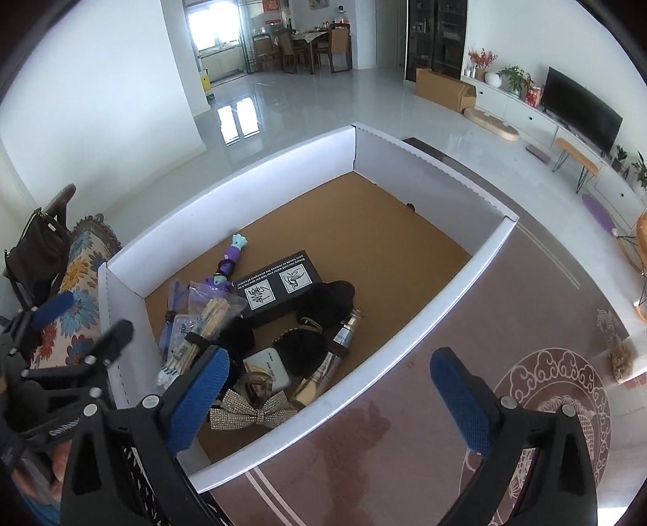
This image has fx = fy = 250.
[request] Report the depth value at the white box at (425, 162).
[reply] 0.31 meters from the camera.
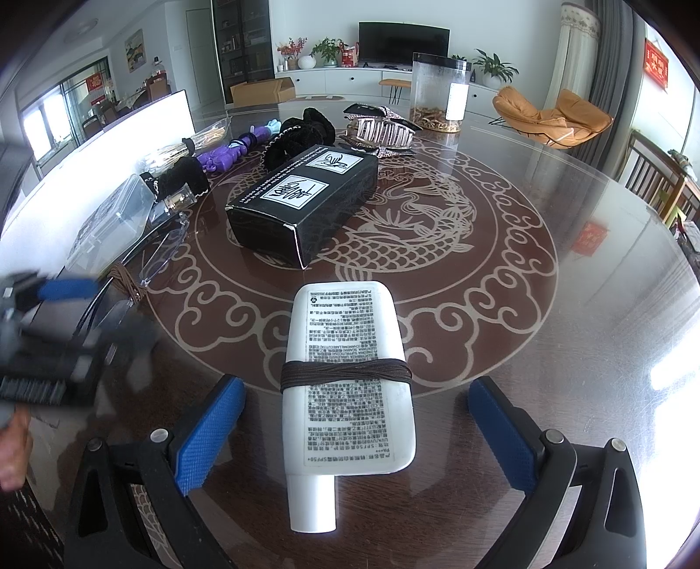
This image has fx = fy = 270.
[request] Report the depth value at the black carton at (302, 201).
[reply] 0.14 meters from the camera.
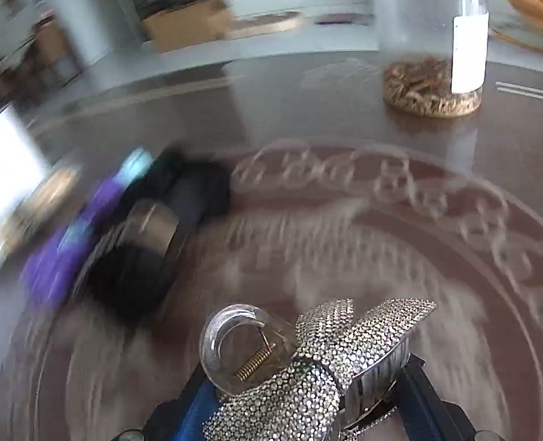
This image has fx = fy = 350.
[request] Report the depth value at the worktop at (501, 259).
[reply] 0.14 meters from the camera.
